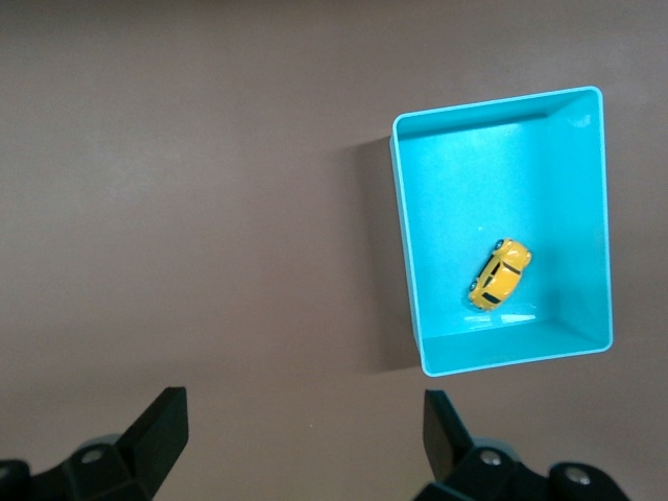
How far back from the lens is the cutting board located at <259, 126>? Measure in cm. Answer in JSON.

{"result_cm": null}

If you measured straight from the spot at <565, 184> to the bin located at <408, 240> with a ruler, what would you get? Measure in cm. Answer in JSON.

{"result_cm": 24.8}

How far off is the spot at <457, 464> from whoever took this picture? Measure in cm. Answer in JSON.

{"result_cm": 10.8}

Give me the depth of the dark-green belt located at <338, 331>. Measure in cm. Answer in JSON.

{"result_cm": null}

